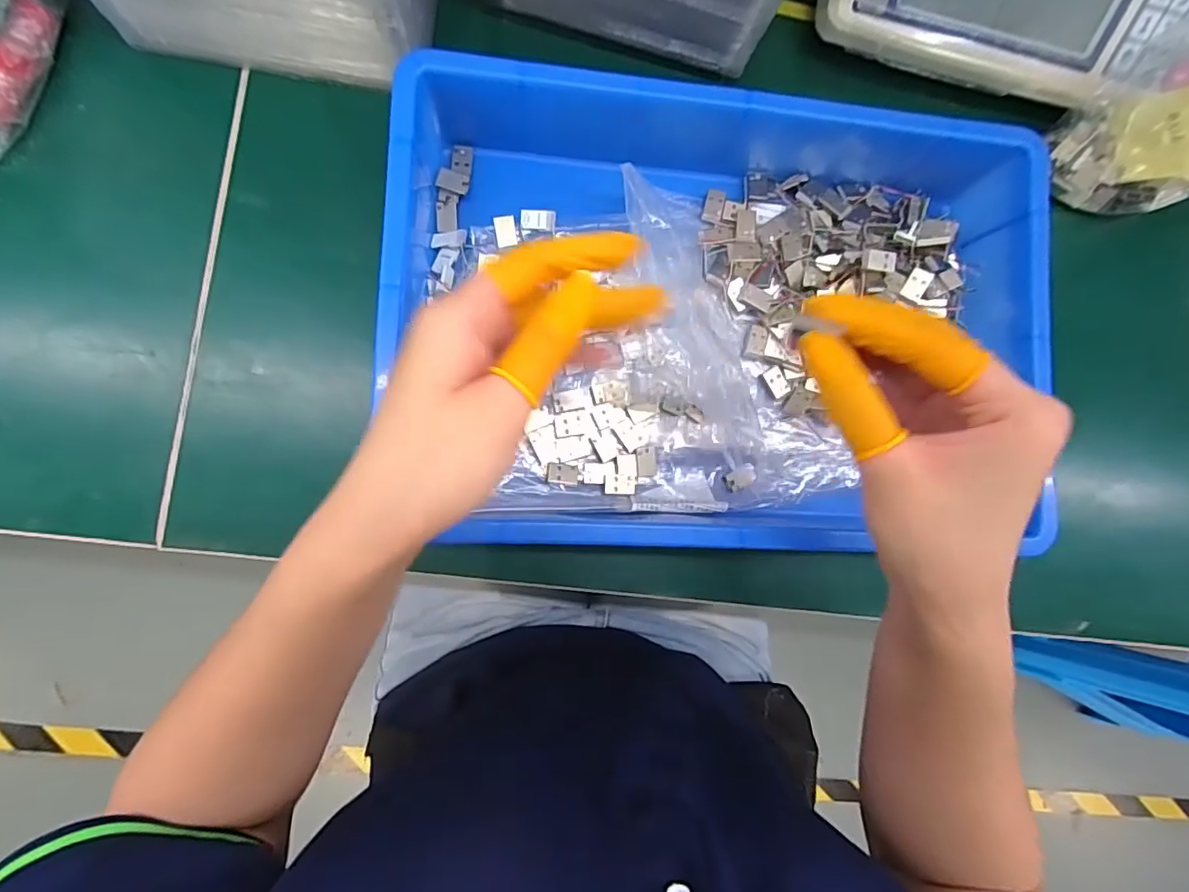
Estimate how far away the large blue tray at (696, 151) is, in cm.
32.1
